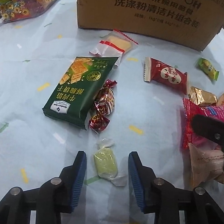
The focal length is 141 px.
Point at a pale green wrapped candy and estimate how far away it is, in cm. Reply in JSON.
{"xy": [105, 165], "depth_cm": 11.7}
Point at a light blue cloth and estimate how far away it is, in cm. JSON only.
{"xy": [6, 92], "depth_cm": 13.9}
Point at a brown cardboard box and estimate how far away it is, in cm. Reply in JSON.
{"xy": [154, 3], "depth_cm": 13.3}
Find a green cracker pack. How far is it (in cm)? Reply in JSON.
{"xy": [77, 87], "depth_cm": 12.6}
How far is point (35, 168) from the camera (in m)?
0.115
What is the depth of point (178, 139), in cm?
13.8
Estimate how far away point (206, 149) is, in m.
0.117
